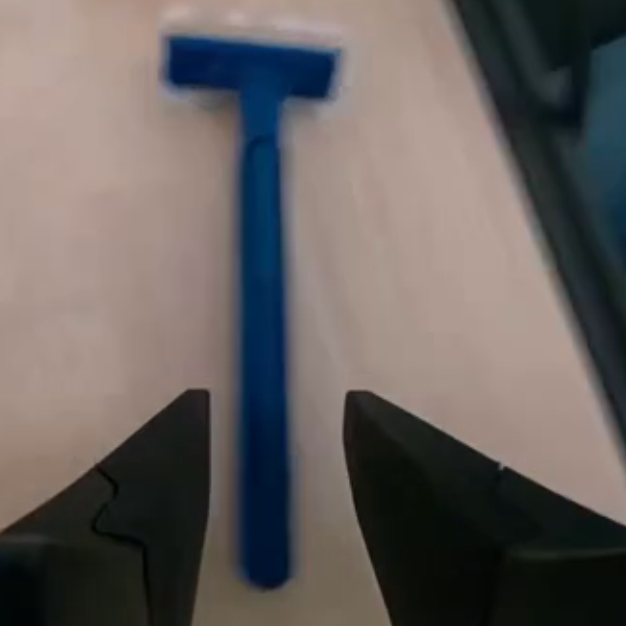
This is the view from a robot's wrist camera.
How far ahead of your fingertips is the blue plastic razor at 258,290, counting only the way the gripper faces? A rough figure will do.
About 25 millimetres
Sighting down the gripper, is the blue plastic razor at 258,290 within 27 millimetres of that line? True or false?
True
